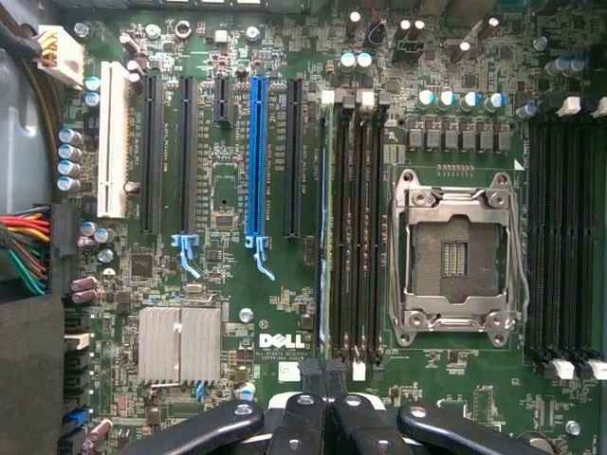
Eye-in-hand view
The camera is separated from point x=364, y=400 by 10.1 cm.
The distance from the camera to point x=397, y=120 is 22.1 cm.
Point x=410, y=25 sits 21.0 cm from the camera.
